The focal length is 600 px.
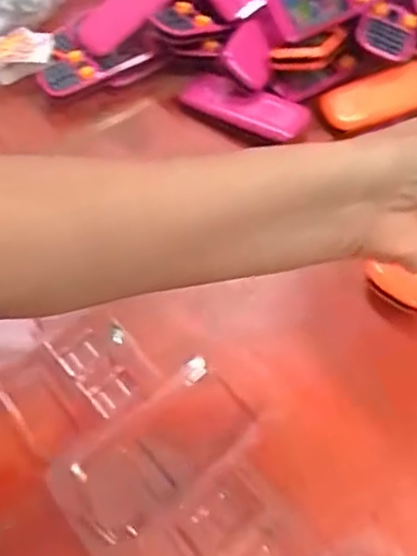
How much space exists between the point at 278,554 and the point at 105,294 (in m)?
0.16

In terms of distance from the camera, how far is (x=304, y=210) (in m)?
0.26

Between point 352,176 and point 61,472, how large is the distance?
221mm

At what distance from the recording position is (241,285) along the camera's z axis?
15.69 inches

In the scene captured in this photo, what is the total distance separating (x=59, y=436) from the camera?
0.35m

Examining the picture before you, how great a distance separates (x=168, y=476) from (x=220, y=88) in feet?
1.00

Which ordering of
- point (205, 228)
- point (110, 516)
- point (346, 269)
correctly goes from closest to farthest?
point (205, 228)
point (110, 516)
point (346, 269)

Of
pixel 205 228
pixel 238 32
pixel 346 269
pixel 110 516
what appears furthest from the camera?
pixel 238 32

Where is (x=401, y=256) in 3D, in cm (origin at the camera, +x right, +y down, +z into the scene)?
(8.9, -1.1, 29.0)

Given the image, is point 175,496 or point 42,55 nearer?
point 175,496

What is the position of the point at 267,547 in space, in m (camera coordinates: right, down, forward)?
(0.029, 0.133, 0.332)

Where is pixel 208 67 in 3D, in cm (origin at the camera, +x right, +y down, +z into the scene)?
(0.1, -17.7, 48.7)

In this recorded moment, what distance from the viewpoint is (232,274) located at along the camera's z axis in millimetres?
281

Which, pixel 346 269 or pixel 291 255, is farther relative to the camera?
pixel 346 269

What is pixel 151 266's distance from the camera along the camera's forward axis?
267mm

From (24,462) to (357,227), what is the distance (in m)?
0.22

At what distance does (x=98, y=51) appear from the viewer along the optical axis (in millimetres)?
480

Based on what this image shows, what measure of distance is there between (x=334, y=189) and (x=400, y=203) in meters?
0.03

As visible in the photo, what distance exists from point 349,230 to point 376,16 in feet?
0.89

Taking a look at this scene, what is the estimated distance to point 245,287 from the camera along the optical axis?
39.9 centimetres

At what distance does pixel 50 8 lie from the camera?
0.52 meters

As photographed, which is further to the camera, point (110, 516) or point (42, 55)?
point (42, 55)

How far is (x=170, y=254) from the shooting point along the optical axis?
0.26 metres
